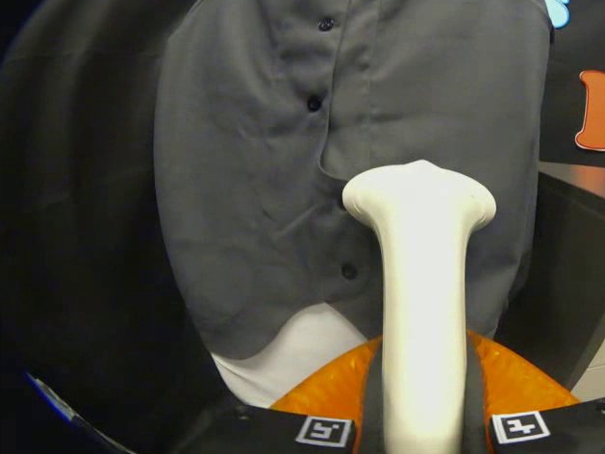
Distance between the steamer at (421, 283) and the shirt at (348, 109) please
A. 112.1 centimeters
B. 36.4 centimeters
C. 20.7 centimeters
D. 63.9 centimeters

C. 20.7 centimeters

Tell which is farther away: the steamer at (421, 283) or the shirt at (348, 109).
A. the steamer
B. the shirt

B. the shirt

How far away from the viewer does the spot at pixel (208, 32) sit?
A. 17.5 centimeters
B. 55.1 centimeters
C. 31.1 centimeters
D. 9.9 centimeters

C. 31.1 centimeters

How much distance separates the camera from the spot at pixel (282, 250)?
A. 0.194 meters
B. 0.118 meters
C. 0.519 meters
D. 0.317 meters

D. 0.317 meters

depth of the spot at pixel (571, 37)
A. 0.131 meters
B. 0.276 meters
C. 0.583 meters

C. 0.583 meters

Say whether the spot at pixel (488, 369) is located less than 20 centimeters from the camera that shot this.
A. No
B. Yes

B. Yes

